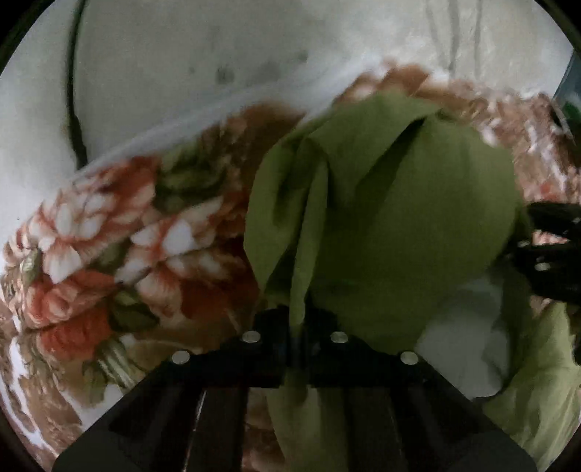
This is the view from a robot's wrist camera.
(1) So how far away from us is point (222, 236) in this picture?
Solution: 5.4 inches from the camera.
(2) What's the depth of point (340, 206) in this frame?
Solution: It's 4.4 inches away.
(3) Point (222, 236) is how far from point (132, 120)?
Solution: Close to 4.9 inches.
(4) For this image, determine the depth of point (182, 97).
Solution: Close to 5.4 inches.
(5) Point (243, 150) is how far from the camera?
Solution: Its depth is about 5.9 inches.
